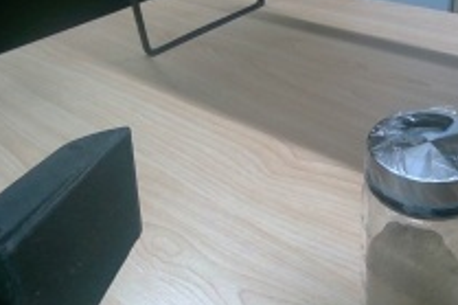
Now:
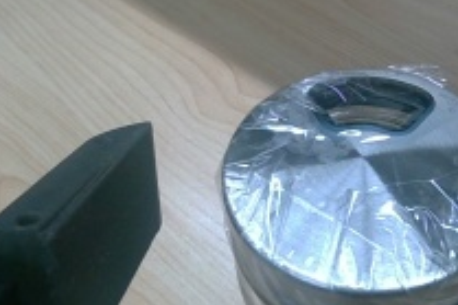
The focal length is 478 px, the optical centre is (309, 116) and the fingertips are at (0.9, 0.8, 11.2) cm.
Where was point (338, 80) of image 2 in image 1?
[410, 114]
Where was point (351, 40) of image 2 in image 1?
[366, 120]
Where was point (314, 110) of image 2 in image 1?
[402, 127]
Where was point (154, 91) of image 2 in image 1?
[233, 161]
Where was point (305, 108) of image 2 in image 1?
[398, 126]
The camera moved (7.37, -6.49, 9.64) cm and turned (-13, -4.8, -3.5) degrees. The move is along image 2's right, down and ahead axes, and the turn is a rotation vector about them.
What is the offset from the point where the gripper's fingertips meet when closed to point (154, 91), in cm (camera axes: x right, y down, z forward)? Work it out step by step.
Match in image 1: (233, 161)
Lens distortion: small
Corrected for the turn = (233, 161) rotated by (13, 4.8, 3.5) degrees = (274, 49)
Shift in x = 274 - 154 = 120 px
Pixels from centre = 274 - 309 = -35 px
Depth = (focal length * move right - pixels from centre * move ahead) / shift = (478 * 7.37 - (-35) * 9.64) / 120 = (3522.86 - (-337.4)) / 120 = 3860.26 / 120 = 32.2 cm
Right of the camera = (x - centre x) * depth / focal length = (154 - 309) * 32.2 / 478 = -10.4 cm
Down from the camera = (y - centre y) * depth / focal length = (91 - 116) * 32.2 / 478 = -1.7 cm
Offset = (right, down, depth) - fingertips = (-10.4, -1.7, 32.2) - (0.9, 0.8, 11.2) = (-11.3, -2.5, 21.0) cm
Is that point where the fingertips would close? no
